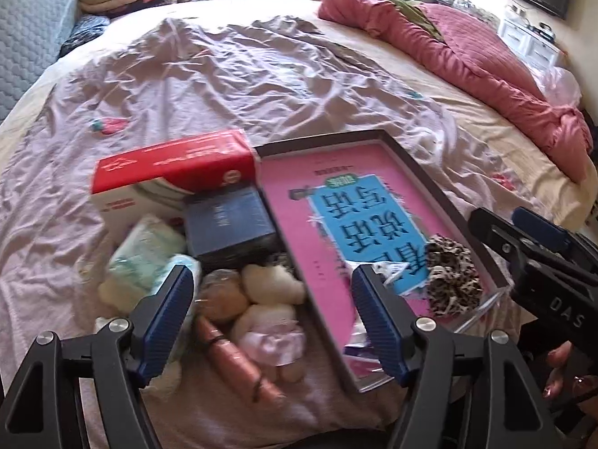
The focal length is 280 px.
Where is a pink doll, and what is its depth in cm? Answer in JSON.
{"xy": [273, 339], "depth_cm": 19.8}
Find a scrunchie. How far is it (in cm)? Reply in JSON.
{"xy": [451, 277], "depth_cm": 23.4}
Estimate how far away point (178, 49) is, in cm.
61.7
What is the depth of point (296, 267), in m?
0.241
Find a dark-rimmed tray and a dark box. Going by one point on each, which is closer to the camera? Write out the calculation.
Dark-rimmed tray: at (422, 177), depth ≈ 34.9 cm
Dark box: at (228, 224), depth ≈ 24.1 cm
Comparison: 24.1 < 34.9
Closer: dark box
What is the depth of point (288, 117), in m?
0.434
